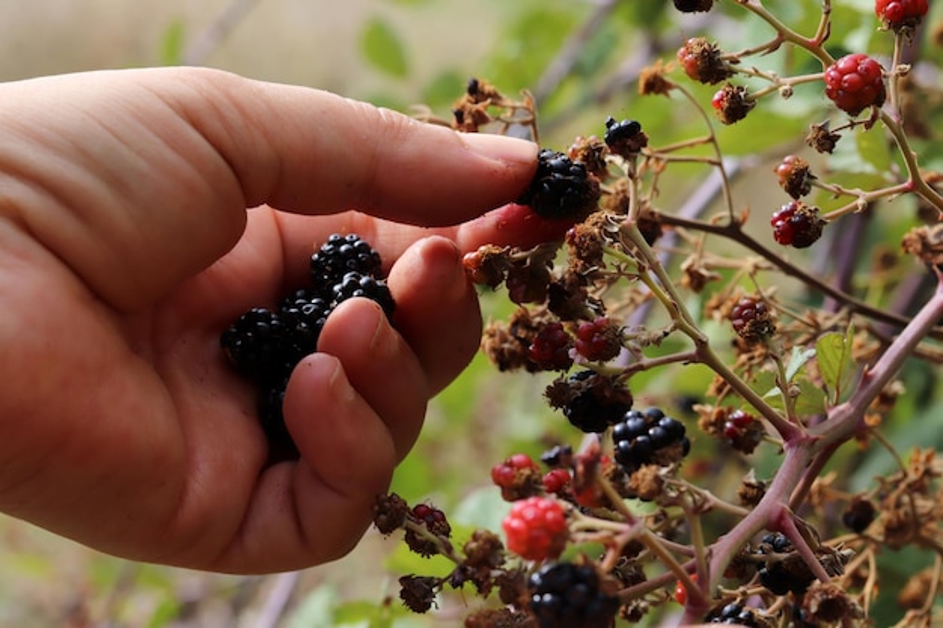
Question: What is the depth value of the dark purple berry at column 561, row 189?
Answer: The distance from the camera to the dark purple berry at column 561, row 189 is 403 millimeters.

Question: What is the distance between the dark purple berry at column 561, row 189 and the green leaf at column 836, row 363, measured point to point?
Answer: The distance of the dark purple berry at column 561, row 189 from the green leaf at column 836, row 363 is about 85 millimeters.

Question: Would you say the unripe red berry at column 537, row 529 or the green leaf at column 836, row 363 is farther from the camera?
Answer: As for the unripe red berry at column 537, row 529 and the green leaf at column 836, row 363, the farther away is the green leaf.

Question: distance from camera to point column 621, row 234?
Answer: The camera sees point column 621, row 234 at a depth of 375 millimeters.

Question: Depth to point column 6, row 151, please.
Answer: From where the picture was taken, point column 6, row 151 is about 406 millimeters away.

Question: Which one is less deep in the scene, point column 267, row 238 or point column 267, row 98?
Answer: Comparing point column 267, row 238 and point column 267, row 98, the smaller distance from the camera belongs to point column 267, row 98.

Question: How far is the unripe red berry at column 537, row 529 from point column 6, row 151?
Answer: As the crow flies, the unripe red berry at column 537, row 529 to point column 6, row 151 is 187 millimeters.

